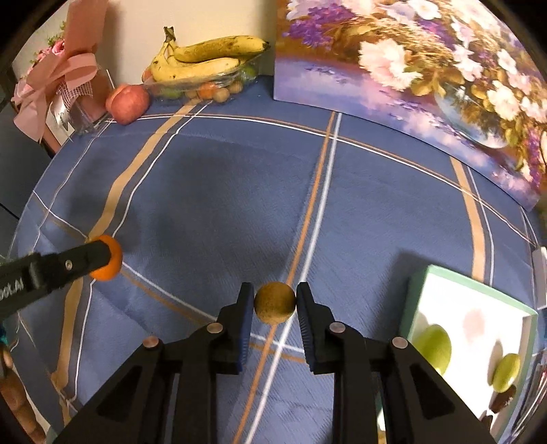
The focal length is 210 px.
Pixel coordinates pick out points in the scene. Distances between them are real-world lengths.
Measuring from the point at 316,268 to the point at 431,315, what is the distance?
0.122 metres

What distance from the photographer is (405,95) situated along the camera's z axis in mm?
193

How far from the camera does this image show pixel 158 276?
166mm

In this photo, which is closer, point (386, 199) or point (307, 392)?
point (307, 392)

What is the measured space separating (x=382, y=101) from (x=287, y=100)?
0.458ft

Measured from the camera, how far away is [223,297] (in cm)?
15.9

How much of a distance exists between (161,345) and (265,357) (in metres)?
0.101

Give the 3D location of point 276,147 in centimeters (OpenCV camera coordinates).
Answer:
(0.5, -9.6, 21.9)

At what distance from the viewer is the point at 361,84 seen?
0.209 meters

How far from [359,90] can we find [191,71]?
24.6 cm

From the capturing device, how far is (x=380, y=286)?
0.157m

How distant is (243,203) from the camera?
0.628 feet

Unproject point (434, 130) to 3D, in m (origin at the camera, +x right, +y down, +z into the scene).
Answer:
(0.237, -0.152, 0.210)

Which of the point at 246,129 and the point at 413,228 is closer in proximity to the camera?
the point at 413,228

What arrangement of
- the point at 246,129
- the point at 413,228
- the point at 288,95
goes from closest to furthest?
the point at 413,228
the point at 246,129
the point at 288,95

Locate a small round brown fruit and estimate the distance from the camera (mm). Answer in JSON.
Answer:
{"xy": [274, 302], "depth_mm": 110}

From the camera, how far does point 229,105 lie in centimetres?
26.6

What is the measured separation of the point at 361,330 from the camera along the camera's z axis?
144 millimetres
